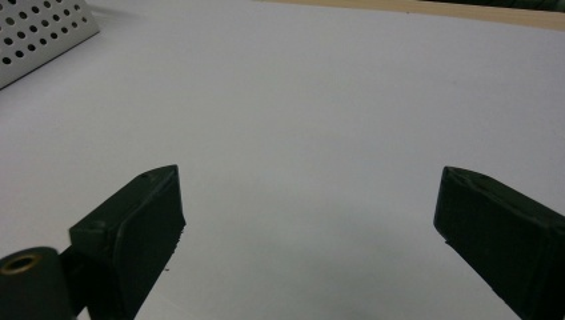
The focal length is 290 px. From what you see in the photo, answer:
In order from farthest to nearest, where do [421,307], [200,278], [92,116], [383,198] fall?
[92,116]
[383,198]
[200,278]
[421,307]

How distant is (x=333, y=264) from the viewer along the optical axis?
0.165m

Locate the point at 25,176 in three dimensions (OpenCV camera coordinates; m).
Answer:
(-0.206, 0.014, 0.232)

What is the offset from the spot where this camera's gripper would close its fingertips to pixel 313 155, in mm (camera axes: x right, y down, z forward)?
(15, -10, 106)

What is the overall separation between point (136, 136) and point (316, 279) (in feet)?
0.627

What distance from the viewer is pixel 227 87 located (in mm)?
285

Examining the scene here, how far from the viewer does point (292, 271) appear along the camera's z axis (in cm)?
16.4

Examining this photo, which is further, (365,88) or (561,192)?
(365,88)

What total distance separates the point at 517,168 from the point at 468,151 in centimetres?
3.1

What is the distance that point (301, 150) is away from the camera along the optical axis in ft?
0.732

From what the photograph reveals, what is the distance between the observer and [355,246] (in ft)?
0.560

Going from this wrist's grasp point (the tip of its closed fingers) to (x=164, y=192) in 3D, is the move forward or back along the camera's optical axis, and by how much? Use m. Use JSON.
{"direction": "back", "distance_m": 0.036}

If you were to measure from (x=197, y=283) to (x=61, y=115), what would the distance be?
0.233 metres

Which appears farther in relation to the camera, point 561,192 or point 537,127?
point 537,127

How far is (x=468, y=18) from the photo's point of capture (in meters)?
0.354

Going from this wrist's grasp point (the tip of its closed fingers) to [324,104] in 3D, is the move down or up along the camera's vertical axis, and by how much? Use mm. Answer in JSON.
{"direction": "up", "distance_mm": 55}

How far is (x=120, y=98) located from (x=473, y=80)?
0.335 m

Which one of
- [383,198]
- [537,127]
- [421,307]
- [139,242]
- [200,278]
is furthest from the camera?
[537,127]

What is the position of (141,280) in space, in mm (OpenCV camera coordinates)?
(-32, 28, 66)

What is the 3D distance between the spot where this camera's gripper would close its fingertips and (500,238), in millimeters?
63

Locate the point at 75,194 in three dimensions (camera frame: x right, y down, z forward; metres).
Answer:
(-0.155, 0.026, 0.215)

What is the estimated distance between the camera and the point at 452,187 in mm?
86

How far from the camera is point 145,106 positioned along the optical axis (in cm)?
27.8

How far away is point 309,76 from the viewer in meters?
0.283

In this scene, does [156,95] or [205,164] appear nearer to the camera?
[205,164]

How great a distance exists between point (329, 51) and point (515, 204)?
0.271 m
